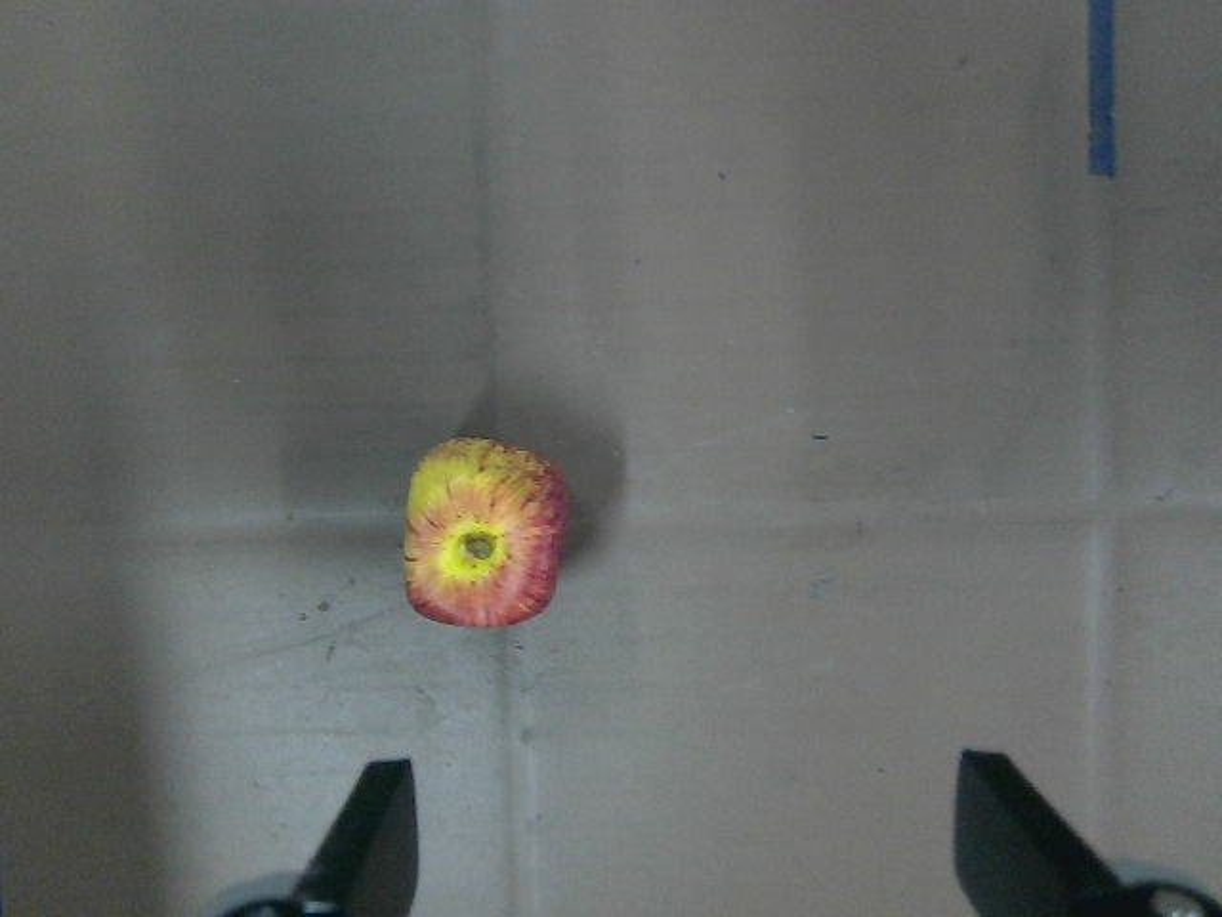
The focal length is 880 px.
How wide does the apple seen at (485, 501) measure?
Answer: 5.4 cm
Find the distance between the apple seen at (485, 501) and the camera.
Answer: 30.4 cm
